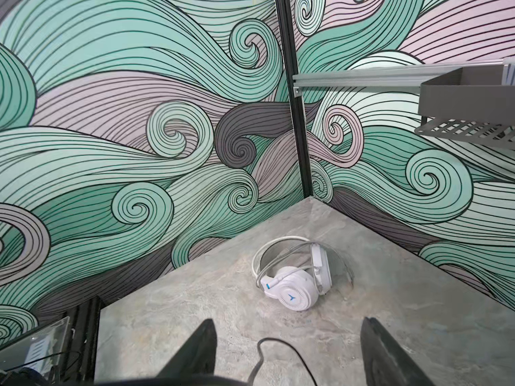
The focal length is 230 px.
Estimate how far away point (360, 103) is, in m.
0.580
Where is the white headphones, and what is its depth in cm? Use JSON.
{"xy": [293, 286], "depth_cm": 45.8}
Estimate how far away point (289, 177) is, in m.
0.876
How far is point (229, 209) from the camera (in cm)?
78.1
